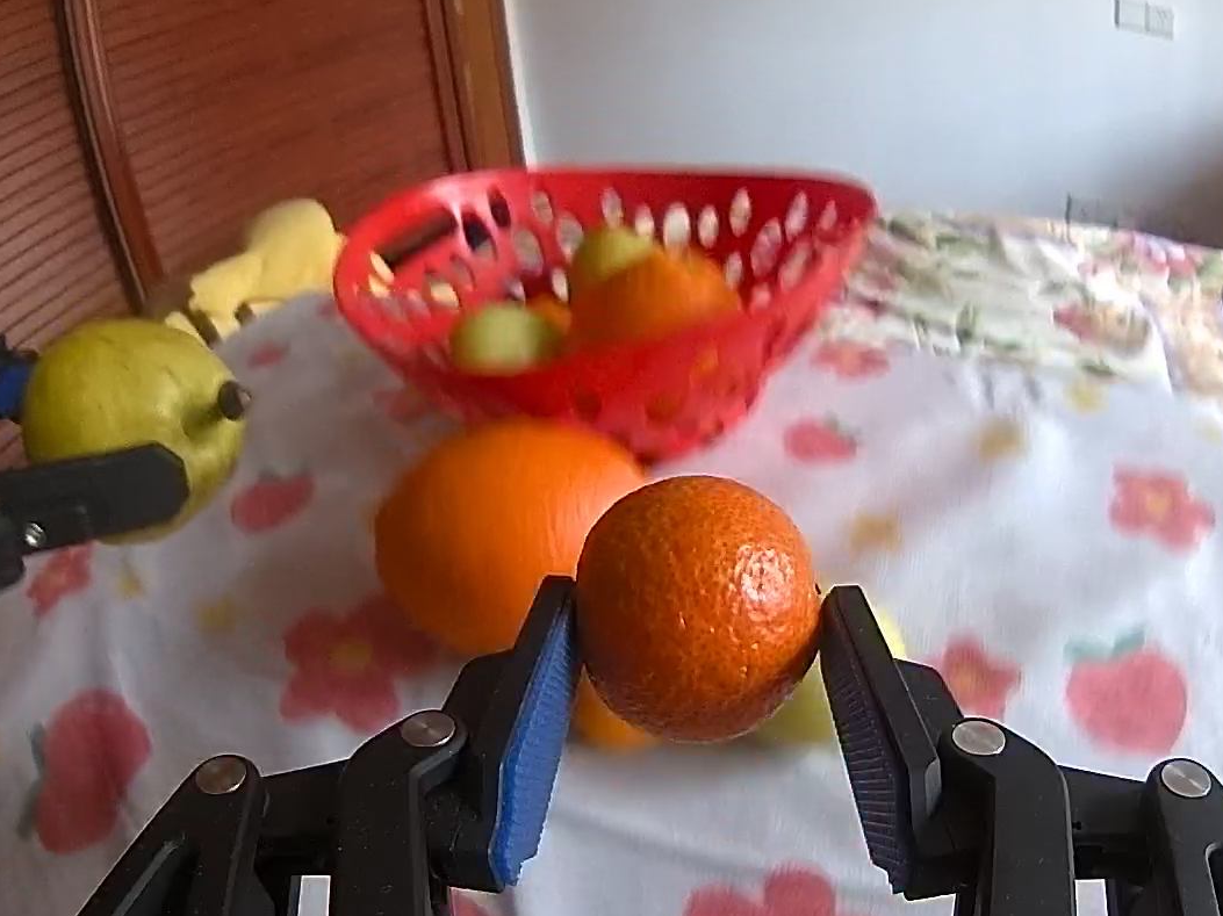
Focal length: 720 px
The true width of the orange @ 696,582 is four centimetres.
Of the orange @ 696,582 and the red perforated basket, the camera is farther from the red perforated basket.
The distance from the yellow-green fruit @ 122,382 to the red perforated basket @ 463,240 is twenty-seven centimetres.
